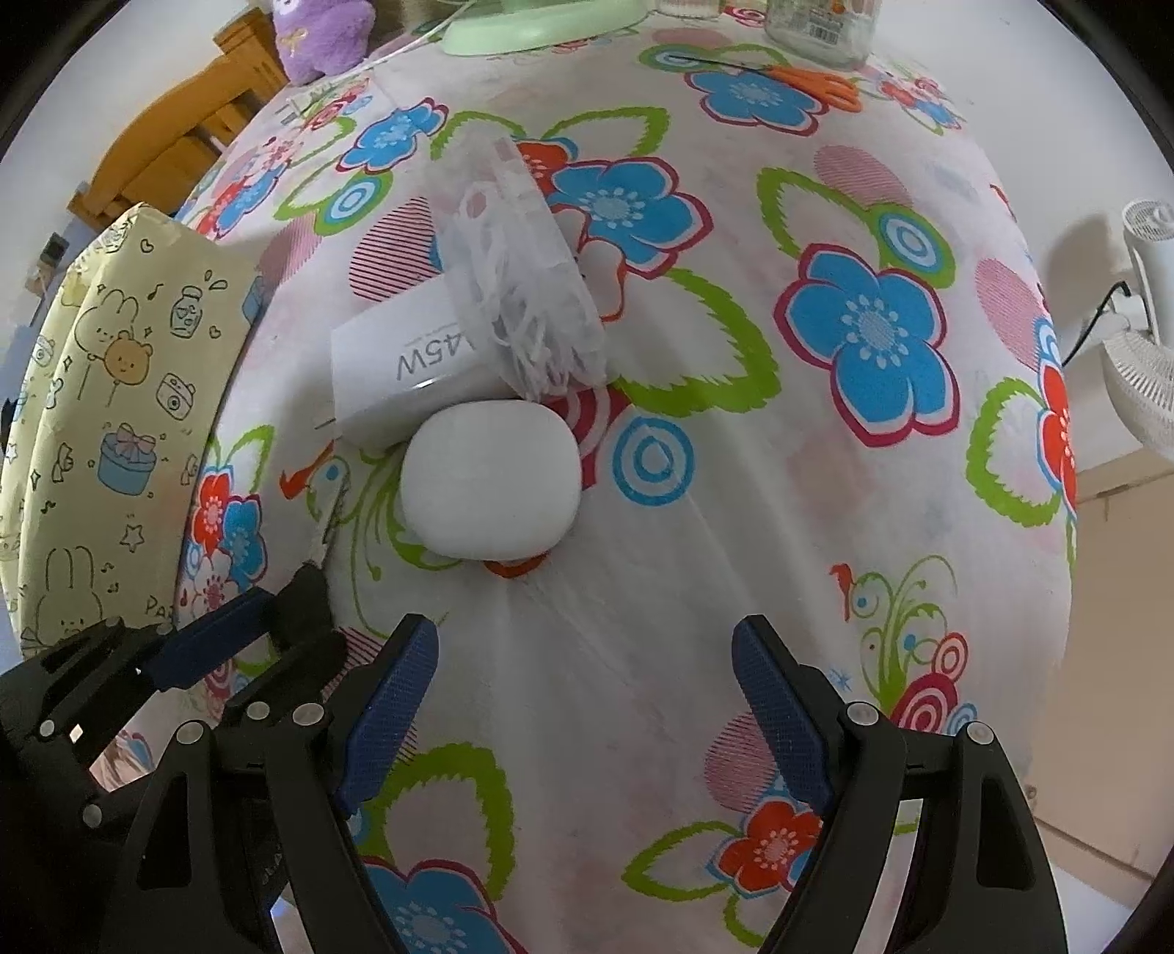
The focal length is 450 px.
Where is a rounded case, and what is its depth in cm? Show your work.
Position in the image: (491, 478)
Endpoints: (482, 560), (500, 401)
Apparent size = √((500 − 482)² + (560 − 401)²) = 160 px
Physical size ≈ 4.6 cm
Distance = focal length × physical size ÷ apparent size = 450 × 4.6 ÷ 160 = 12.9 cm
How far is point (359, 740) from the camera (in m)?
0.068
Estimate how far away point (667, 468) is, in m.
0.134
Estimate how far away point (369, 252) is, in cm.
17.1
